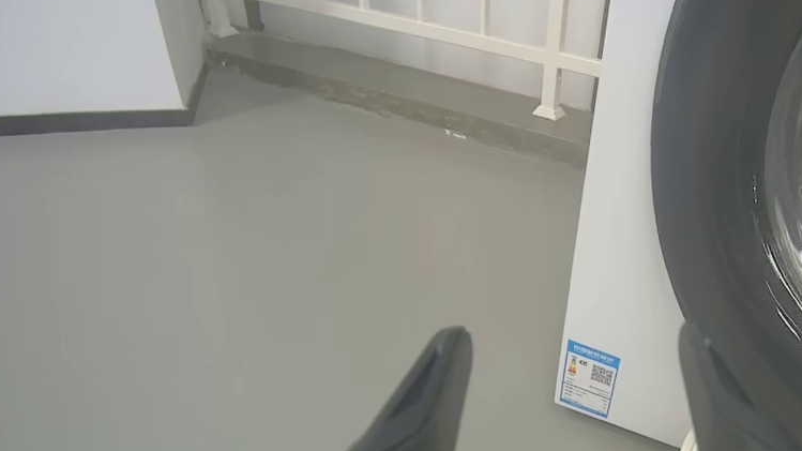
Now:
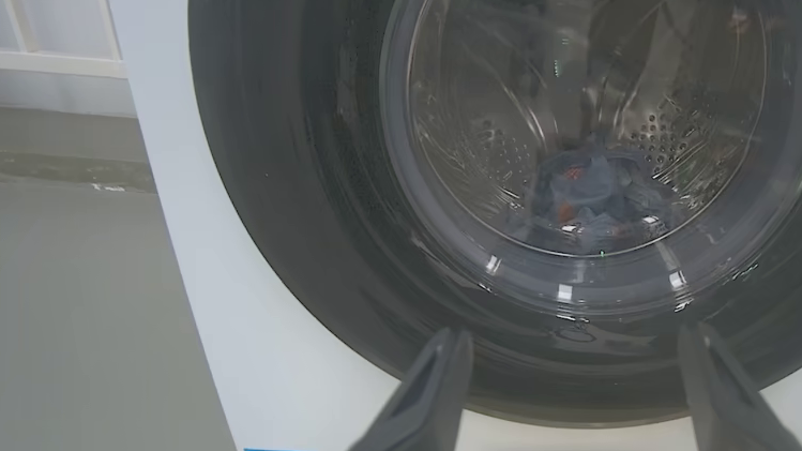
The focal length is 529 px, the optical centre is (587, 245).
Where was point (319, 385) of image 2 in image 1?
[642, 304]
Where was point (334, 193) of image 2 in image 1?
[722, 149]
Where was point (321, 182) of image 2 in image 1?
[716, 139]
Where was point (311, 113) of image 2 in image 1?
[725, 84]
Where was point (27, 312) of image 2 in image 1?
[399, 213]
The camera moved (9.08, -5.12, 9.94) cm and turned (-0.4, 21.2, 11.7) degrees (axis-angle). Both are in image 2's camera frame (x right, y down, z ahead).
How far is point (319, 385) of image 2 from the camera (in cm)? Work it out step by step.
In image 1: (642, 304)
Lens distortion: small
Without the rotation = (642, 304) rotated by (0.4, -21.2, -11.7) degrees = (455, 310)
Disparity in x = 455 − 319 = 136 px
Pixels from centre = 455 − 587 = -132 px
Depth = (focal length × move right − pixels from centre × move ahead) / disparity = (529 × 9.08 − (-132) × 9.94) / 136 = (4803.32 − (-1312.08)) / 136 = 6115.4 / 136 = 45.0 cm
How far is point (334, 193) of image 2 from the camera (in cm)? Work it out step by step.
In image 1: (722, 149)
Lens distortion: small
Without the rotation = (722, 149) rotated by (0.4, -21.2, -11.7) degrees = (502, 142)
Disparity in x = 502 − 334 = 168 px
Pixels from centre = 502 − 587 = -85 px
Depth = (focal length × move right − pixels from centre × move ahead) / disparity = (529 × 9.08 − (-85) × 9.94) / 168 = (4803.32 − (-844.9)) / 168 = 5648.22 / 168 = 33.6 cm
